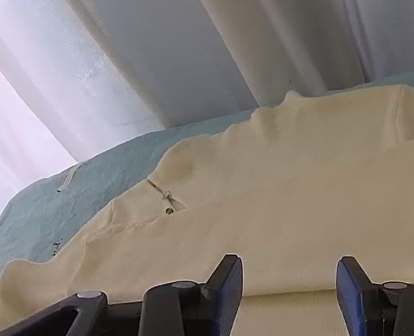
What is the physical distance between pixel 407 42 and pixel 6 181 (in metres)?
0.780

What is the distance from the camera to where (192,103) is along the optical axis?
1.829 feet

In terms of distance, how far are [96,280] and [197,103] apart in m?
0.267

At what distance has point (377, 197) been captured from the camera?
26.1 centimetres

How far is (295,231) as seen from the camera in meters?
0.285

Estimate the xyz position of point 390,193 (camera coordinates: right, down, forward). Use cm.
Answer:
(11.6, 1.7, 25.6)

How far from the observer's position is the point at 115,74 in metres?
0.567

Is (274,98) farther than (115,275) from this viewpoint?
Yes

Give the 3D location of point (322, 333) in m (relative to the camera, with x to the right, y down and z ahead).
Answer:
(0.060, 0.089, 0.212)

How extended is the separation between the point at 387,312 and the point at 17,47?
2.066 ft

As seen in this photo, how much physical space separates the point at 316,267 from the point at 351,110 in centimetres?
15.5

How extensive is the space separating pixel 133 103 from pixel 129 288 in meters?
0.312

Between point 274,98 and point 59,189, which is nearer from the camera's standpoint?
point 274,98

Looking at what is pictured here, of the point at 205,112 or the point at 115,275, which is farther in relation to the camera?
the point at 205,112

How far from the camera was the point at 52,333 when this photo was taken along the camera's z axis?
8.2 centimetres

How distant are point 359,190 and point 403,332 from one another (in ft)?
0.716

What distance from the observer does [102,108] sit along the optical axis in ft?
2.035

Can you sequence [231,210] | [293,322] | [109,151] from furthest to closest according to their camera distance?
[109,151] → [231,210] → [293,322]

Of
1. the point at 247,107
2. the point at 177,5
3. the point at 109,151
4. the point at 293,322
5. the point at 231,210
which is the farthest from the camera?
the point at 109,151

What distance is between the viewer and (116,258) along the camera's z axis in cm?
39.4

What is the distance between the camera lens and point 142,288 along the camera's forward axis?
0.336 metres

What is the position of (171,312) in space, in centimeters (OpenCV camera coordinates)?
(-0.8, 3.0, 8.6)

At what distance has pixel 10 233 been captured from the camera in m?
0.670
